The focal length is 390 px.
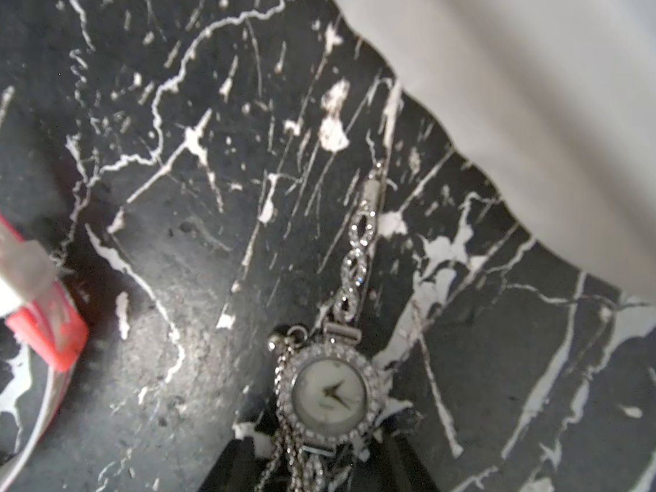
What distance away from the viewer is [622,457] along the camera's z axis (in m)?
0.099

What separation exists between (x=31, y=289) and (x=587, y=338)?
0.124 m

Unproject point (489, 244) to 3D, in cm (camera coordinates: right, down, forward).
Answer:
(3.8, 0.0, 9.1)

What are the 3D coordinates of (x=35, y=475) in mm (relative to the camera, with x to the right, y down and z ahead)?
(-76, 56, 101)

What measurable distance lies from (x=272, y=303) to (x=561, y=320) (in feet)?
0.227

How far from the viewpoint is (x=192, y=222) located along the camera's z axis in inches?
3.57

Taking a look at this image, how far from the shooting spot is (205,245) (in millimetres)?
91

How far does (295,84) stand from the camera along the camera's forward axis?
0.086 metres

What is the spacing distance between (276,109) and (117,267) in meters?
0.052

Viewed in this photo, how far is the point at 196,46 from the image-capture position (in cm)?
8.5

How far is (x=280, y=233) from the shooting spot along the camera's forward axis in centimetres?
9.1

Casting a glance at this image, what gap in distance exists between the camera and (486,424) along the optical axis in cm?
9.8

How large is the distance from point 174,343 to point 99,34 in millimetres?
68

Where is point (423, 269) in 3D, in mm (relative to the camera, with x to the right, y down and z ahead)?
(22, 5, 92)

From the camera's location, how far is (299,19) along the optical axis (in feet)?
0.275

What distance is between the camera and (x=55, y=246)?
91 mm

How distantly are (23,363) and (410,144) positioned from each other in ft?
0.351
